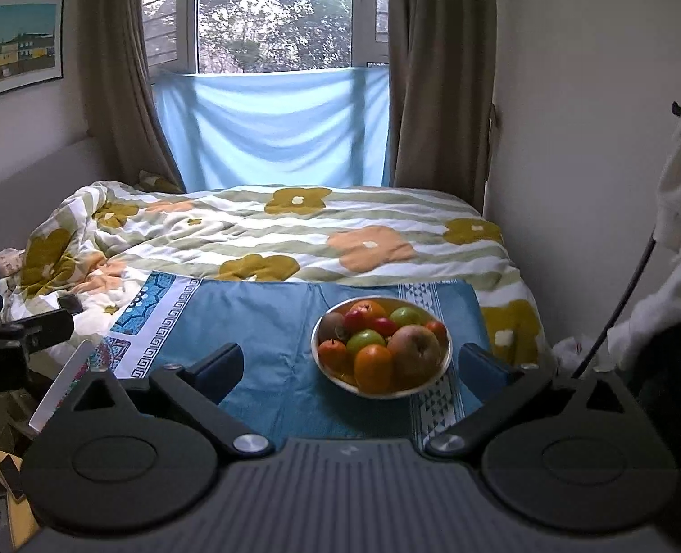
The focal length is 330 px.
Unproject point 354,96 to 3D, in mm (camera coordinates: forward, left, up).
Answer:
(1559, -70, 930)

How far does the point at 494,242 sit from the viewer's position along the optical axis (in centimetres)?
107.1

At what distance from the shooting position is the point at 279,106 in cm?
158.3

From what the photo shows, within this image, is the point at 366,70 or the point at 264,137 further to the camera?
the point at 264,137

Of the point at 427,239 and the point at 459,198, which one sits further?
the point at 459,198

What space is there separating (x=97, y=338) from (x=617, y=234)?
55.37 inches

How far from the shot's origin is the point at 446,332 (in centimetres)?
46.1

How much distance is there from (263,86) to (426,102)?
83.7cm

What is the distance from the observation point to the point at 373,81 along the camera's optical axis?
1.51m

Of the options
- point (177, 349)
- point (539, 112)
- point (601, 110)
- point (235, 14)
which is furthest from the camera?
point (235, 14)

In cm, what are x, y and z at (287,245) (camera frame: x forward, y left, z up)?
(111.4, 17.7, 10.4)

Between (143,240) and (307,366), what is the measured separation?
3.480 feet

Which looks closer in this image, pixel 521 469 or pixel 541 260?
pixel 521 469

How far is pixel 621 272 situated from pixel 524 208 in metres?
0.60

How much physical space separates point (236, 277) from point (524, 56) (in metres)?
1.36

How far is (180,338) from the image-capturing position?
508 mm

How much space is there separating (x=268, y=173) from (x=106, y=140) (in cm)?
103.4

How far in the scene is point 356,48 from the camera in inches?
56.01

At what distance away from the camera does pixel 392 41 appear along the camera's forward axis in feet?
4.17

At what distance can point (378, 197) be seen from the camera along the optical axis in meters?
1.41

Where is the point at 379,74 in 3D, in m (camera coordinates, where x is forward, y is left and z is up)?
(1.489, -0.198, 1.031)

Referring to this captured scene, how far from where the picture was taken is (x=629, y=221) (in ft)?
1.96

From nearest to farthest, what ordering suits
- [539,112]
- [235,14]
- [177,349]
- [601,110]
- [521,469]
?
[521,469] → [177,349] → [601,110] → [539,112] → [235,14]
